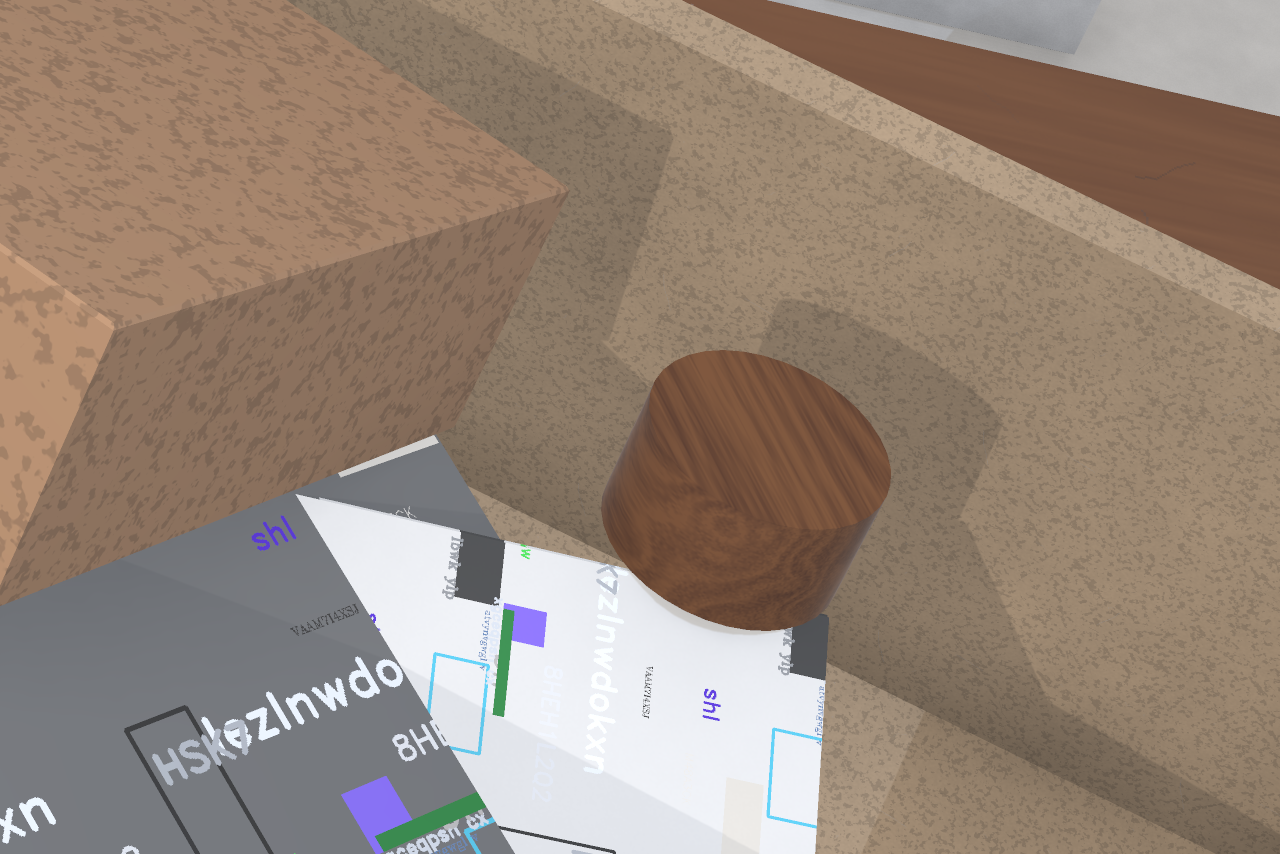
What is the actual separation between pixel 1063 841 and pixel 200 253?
1.095ft

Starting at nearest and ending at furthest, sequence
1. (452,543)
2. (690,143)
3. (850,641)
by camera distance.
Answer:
(452,543) → (690,143) → (850,641)

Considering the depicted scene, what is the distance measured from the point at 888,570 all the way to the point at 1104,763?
0.073 meters

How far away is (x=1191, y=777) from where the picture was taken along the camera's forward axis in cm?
98.1

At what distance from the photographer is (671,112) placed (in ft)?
2.934

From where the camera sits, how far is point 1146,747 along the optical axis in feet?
3.215

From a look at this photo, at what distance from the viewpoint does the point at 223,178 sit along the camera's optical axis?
0.771 meters

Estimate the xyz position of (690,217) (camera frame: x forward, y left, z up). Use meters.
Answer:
(0.914, -0.011, 0.046)

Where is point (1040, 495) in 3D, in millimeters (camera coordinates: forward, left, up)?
(934, -90, -15)

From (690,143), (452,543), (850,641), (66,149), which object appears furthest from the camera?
(850,641)

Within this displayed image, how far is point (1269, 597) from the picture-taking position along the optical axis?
929 mm

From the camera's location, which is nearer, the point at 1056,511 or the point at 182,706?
the point at 182,706

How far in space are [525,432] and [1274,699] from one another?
186mm

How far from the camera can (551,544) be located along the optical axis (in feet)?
3.289

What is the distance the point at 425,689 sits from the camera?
82.6 centimetres

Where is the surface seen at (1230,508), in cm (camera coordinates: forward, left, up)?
(91.4, -13.0, -1.8)

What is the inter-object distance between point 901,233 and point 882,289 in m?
0.018

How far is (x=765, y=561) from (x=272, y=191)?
0.135 meters

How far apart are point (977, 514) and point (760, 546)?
12.0cm

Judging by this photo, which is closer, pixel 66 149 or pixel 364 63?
pixel 66 149

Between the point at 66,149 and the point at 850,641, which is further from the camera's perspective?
the point at 850,641

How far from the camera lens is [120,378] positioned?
2.333ft

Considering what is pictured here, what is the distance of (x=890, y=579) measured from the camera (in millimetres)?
973
